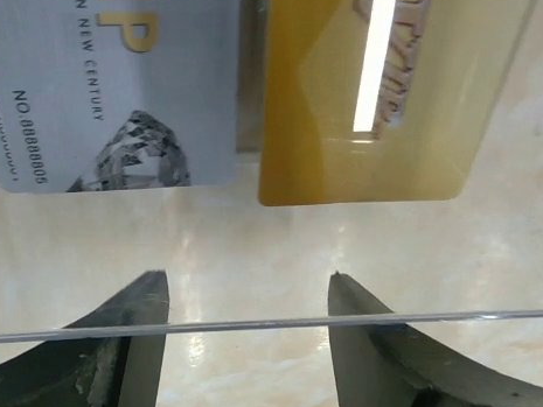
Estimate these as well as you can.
### Is the surface at (115, 360) farther from the camera than the surface at (493, 353), or is it the other way around?
Options: the surface at (115, 360) | the surface at (493, 353)
the surface at (493, 353)

### Is the surface at (392, 216) farther from the camera than the surface at (478, 300), or is it the other way around?
Options: the surface at (392, 216) | the surface at (478, 300)
the surface at (478, 300)

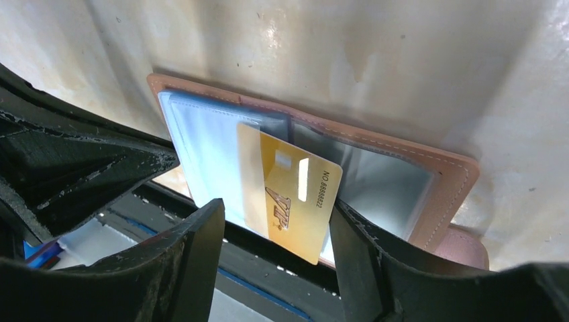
### Is the surface at (295, 286) farther from the camera than the surface at (420, 241), or is it the other way around?
Options: the surface at (295, 286) | the surface at (420, 241)
the surface at (295, 286)

### Is the surface at (402, 49) farther from the camera than the surface at (177, 41), or is it the other way around?
Options: the surface at (402, 49) | the surface at (177, 41)
the surface at (177, 41)

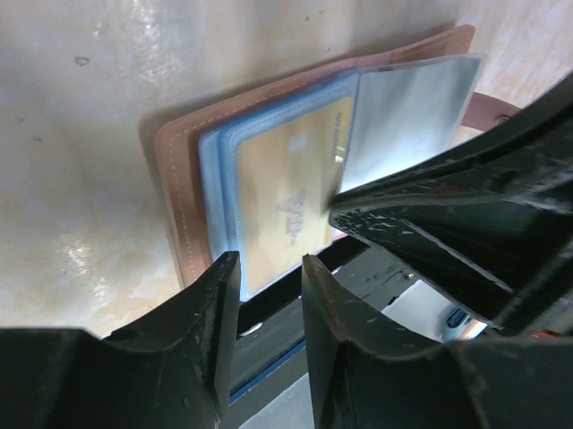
### Is the surface at (45, 201) farther from the camera than the surface at (308, 155), or is it the other way around?
Options: the surface at (308, 155) | the surface at (45, 201)
the surface at (308, 155)

### Is the surface at (96, 261) farther from the camera than the surface at (407, 84), or is it the other way around?
Options: the surface at (407, 84) | the surface at (96, 261)
the surface at (407, 84)

